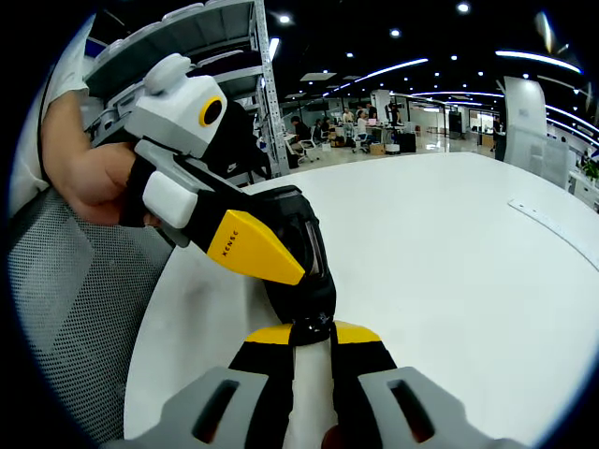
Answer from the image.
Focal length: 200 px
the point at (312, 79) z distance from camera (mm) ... 4697
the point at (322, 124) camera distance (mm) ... 5211
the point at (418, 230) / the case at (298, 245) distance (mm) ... 176
